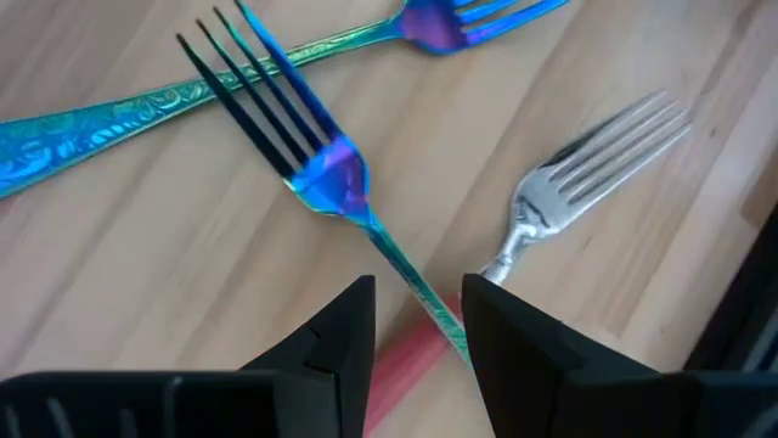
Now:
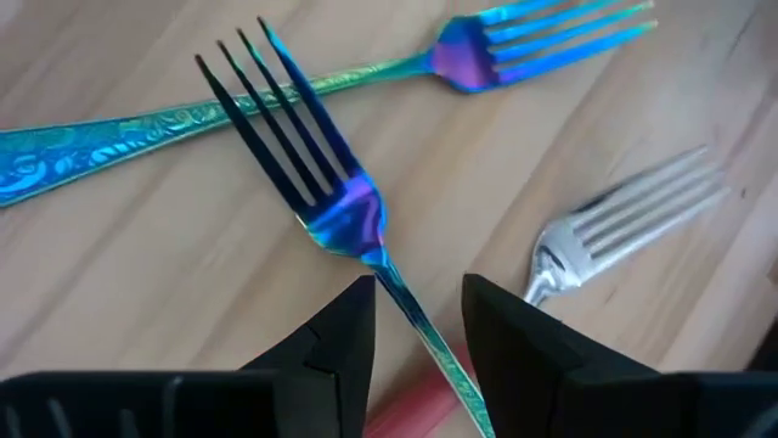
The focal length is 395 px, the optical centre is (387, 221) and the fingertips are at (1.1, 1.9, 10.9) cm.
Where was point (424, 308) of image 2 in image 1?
[413, 263]
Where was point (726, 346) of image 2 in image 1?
[703, 278]
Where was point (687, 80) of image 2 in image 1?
[653, 27]
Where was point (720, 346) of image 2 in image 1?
[697, 278]
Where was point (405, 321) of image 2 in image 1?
[397, 275]
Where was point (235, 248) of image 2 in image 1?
[230, 219]
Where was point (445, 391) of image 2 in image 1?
[435, 335]
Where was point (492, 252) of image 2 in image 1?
[475, 201]
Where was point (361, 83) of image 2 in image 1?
[336, 52]
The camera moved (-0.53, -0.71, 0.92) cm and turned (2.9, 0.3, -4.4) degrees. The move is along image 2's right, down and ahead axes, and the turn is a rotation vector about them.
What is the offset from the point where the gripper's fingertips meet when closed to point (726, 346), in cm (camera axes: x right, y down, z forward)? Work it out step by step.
Same point in image 1: (703, 278)
Lens distortion: small
With the camera's turn undone = (703, 278) rotated by (-2.9, -0.3, 4.4) degrees = (697, 323)
Parallax in x = 697 − 726 = -29 px
Pixels from centre = 697 − 387 = 310 px
Depth = (focal length × move right − pixels from centre × move ahead) / parallax = (395 × (-0.53) − 310 × 0.92) / (-29) = (-209.35 − 285.2) / (-29) = -494.55 / (-29) = 17.1 cm
Right of the camera ≈ 14.9 cm
Down from the camera ≈ 5.4 cm
Offset = (right, down, depth) − fingertips = (14.9, 5.4, 17.1) − (1.1, 1.9, 10.9) = (13.8, 3.5, 6.2) cm
If I closed now, would that point be between the fingertips? no
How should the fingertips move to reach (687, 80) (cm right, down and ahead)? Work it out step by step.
Same point in image 1: (653, 27)
Lens distortion: small
With the camera's turn undone = (653, 27) rotated by (-2.9, -0.3, 4.4) degrees = (657, 72)
Parallax in x = 657 − 687 = -30 px
Pixels from centre = 657 − 387 = 270 px
Depth = (focal length × move right − pixels from centre × move ahead) / parallax = (395 × (-0.53) − 270 × 0.92) / (-30) = (-209.35 − 248.4) / (-30) = -457.75 / (-30) = 15.3 cm
Right of the camera ≈ 11.8 cm
Down from the camera ≈ -5.5 cm
Offset = (right, down, depth) − fingertips = (11.8, -5.5, 15.3) − (1.1, 1.9, 10.9) = (10.7, -7.4, 4.4) cm
If I closed now, would that point be between the fingertips? no
